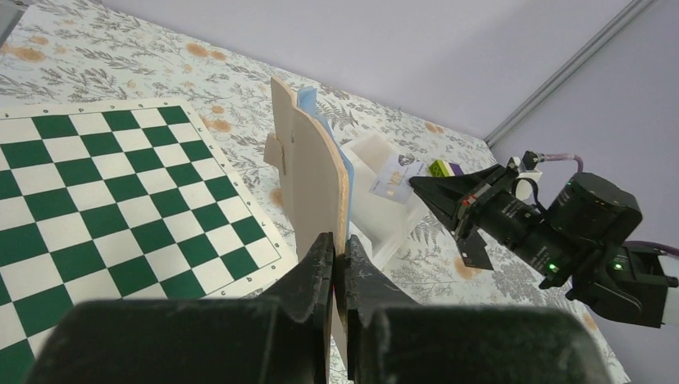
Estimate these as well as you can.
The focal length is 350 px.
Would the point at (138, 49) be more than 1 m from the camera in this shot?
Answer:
No.
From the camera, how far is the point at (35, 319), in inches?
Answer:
Roughly 12.2 in.
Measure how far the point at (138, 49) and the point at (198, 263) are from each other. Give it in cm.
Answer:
Roughly 40.7 cm.
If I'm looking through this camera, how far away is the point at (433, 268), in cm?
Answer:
Roughly 61.5 cm.
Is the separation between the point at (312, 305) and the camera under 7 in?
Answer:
Yes.
